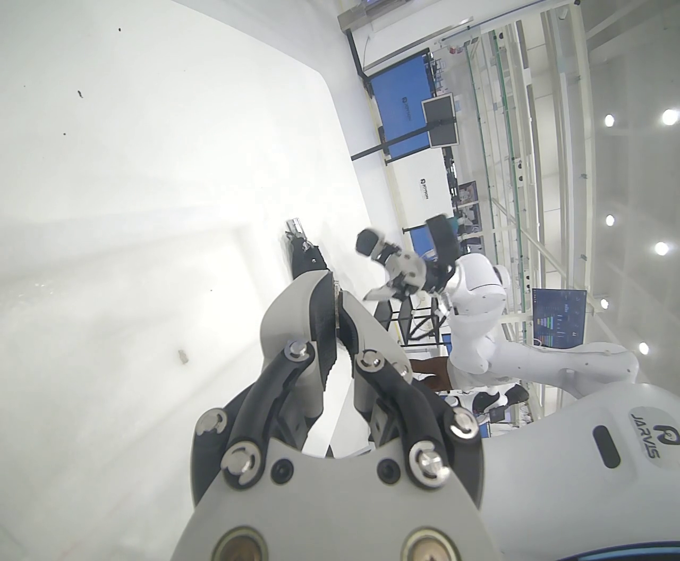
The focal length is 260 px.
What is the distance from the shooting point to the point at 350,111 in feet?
10.05

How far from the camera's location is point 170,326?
19.5 cm

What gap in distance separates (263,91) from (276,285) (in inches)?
12.32

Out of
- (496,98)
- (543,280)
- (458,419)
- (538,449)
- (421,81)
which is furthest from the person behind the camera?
(543,280)

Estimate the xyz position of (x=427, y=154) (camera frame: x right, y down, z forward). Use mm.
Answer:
(1420, -2042, 3776)

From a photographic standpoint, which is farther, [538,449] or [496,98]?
[496,98]

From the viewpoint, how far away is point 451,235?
1.074 ft

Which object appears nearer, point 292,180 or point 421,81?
point 292,180

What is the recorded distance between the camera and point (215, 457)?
65mm

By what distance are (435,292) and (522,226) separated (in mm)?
5452

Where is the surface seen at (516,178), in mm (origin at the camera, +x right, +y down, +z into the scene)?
(3201, -1959, 4297)

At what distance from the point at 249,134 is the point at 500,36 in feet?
17.95

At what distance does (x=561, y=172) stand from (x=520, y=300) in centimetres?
233.1

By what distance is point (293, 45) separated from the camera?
6.932ft

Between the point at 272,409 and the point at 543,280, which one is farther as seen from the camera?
the point at 543,280

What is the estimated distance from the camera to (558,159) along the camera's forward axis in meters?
3.90

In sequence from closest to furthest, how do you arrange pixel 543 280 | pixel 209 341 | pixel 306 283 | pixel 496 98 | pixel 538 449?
pixel 306 283
pixel 209 341
pixel 538 449
pixel 496 98
pixel 543 280

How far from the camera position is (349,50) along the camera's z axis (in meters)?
3.34

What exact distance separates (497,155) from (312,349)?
219.73 inches

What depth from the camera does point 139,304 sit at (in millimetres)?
178

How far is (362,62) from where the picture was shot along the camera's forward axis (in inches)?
133.33

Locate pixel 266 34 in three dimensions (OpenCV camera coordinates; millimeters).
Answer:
(-512, -1942, 1806)

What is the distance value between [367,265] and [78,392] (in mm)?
594
